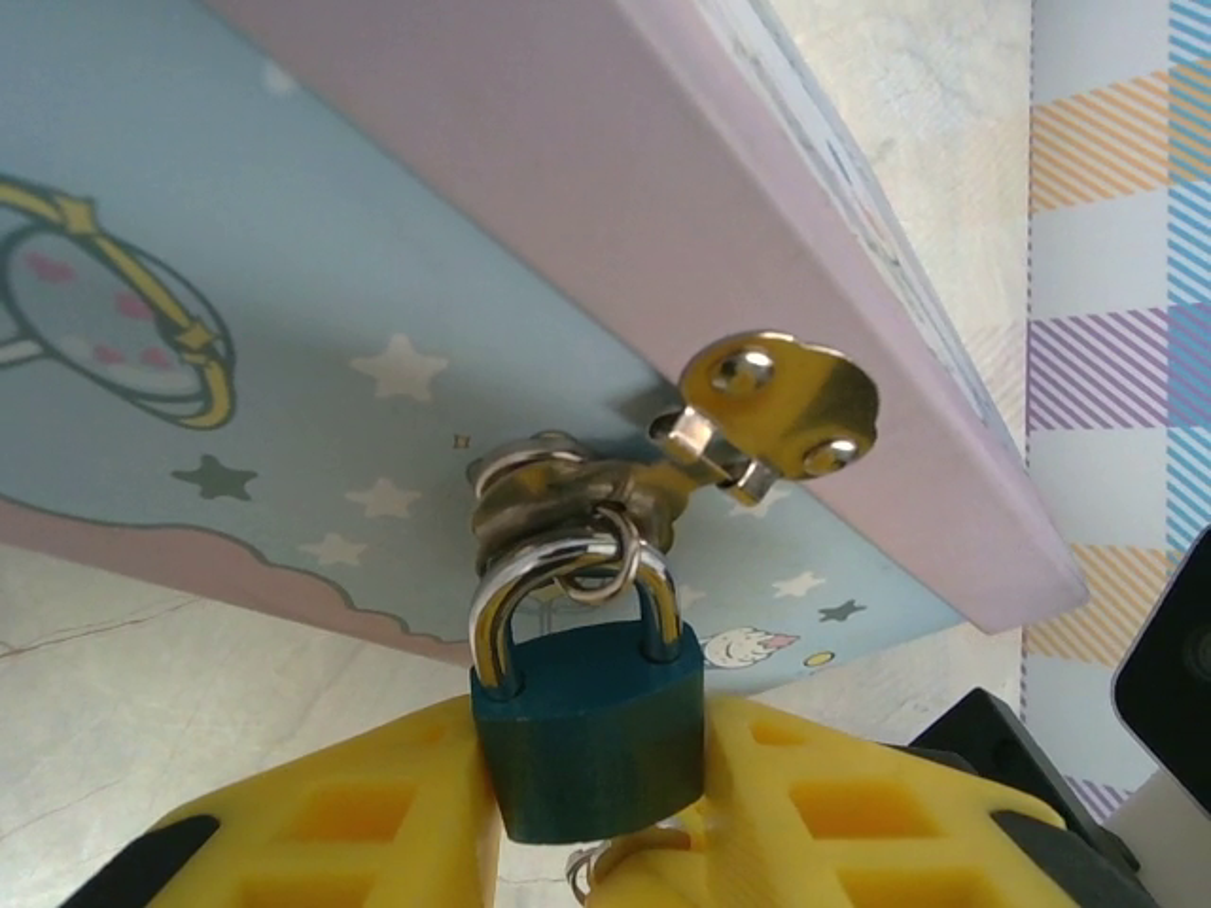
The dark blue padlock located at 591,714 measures 25 millimetres across.
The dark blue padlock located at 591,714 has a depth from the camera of 75 millimetres.
